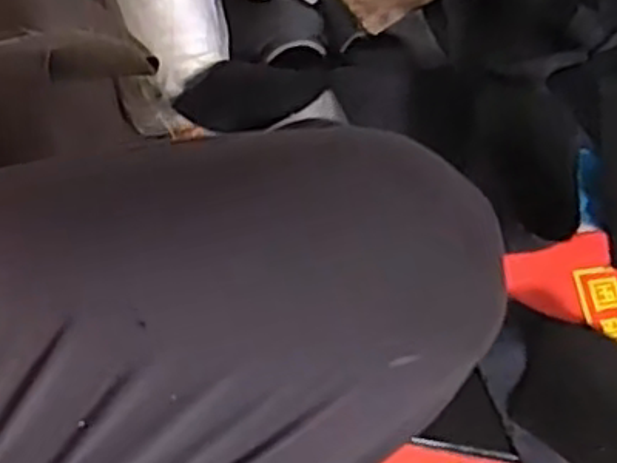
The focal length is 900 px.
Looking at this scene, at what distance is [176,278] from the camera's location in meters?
0.32

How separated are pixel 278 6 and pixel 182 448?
359mm

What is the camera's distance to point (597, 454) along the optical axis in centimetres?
56.0

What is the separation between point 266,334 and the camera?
31.8 cm

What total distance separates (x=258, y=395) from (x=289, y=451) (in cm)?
2.8

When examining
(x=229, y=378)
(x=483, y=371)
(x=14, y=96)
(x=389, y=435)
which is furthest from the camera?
(x=483, y=371)

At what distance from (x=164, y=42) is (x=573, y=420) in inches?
13.29

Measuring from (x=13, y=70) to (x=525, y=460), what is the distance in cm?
37.1

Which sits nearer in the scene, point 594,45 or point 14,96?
point 14,96

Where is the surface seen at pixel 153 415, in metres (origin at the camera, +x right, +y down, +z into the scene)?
(-0.055, 0.065, 0.316)

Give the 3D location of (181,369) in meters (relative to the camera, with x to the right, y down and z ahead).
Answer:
(-0.045, 0.048, 0.314)

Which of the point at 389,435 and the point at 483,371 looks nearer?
the point at 389,435

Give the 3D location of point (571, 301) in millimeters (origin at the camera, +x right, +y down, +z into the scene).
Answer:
(164, 44, 606)

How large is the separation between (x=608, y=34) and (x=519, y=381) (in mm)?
214

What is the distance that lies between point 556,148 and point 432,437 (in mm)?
186

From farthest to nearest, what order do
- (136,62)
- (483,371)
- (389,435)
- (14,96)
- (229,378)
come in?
1. (483,371)
2. (136,62)
3. (14,96)
4. (389,435)
5. (229,378)

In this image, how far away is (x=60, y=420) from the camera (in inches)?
12.27

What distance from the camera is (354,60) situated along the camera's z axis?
0.60 metres

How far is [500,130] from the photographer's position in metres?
0.56

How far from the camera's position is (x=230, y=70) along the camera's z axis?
0.59m

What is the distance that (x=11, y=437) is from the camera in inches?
12.24

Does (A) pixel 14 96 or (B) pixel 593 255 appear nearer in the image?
(A) pixel 14 96

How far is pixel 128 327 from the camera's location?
31.2 cm
